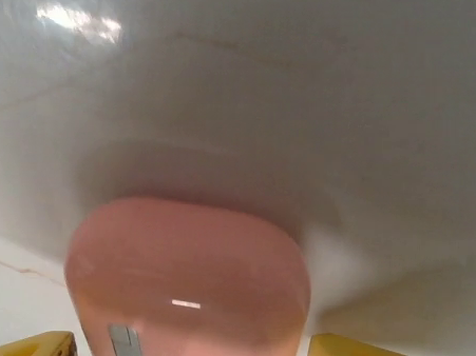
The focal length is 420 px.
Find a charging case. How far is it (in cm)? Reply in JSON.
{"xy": [190, 293], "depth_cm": 6.6}
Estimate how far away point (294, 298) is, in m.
0.067
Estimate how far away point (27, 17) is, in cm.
6.1
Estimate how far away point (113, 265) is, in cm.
6.8
